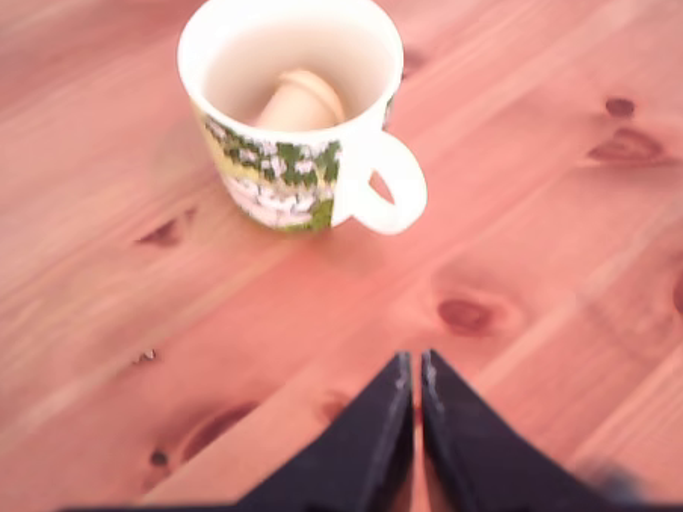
Query: Pixel 565,129 or the cream-beige coffee capsule located at 296,101, farther from camera?
[A] pixel 565,129 [B] the cream-beige coffee capsule located at 296,101
Result: A
Query: Pixel 151,21 and pixel 14,384: which one is nearer to the camera?
[A] pixel 14,384 [B] pixel 151,21
Result: A
Query: What distance separates pixel 322,422 from the camera?
[A] 272 mm [B] 401 mm
Result: A
Query: What's the distance to pixel 503,364 from the camera position?
[A] 283 mm [B] 68 mm [C] 109 mm [D] 176 mm
Result: A
